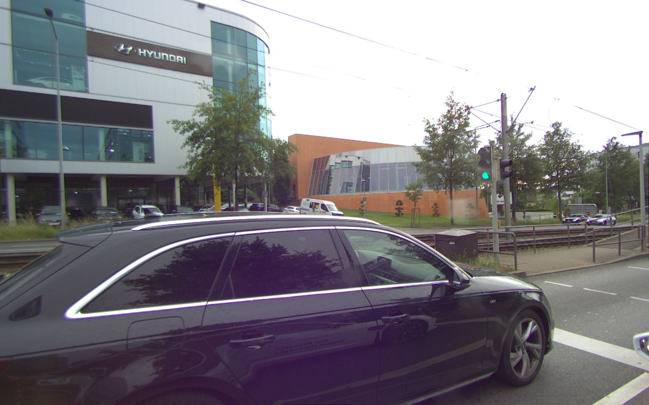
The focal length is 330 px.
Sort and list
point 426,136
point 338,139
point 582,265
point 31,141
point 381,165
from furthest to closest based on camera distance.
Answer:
point 338,139 → point 381,165 → point 426,136 → point 31,141 → point 582,265

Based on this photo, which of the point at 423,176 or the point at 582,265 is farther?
the point at 423,176

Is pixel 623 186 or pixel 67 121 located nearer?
pixel 67 121

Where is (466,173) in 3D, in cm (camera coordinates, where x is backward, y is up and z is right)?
(-3532, 321, 1483)

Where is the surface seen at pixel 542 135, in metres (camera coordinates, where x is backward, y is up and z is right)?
(-50.04, 10.07, 32.36)

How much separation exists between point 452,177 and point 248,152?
76.4 feet

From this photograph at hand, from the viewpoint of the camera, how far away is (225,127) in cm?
2643

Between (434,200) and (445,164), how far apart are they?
12633mm

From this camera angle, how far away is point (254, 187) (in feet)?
226

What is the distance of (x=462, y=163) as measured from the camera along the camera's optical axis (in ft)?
112

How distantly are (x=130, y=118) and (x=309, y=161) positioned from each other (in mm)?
37621

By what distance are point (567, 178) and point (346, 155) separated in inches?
1274

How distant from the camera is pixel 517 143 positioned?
43.0 meters

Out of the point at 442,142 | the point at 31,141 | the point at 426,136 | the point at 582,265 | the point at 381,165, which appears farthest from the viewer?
the point at 381,165

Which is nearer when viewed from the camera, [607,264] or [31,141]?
[607,264]

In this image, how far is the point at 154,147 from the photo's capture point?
31059mm

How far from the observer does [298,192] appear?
63.2 meters

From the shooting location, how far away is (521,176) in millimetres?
41043

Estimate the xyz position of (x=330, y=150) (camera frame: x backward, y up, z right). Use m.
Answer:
(-67.75, 10.74, 0.65)

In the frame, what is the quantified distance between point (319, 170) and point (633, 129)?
55.6 meters

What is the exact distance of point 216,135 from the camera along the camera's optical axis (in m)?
23.5

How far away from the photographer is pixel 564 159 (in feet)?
152

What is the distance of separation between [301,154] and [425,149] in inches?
1236
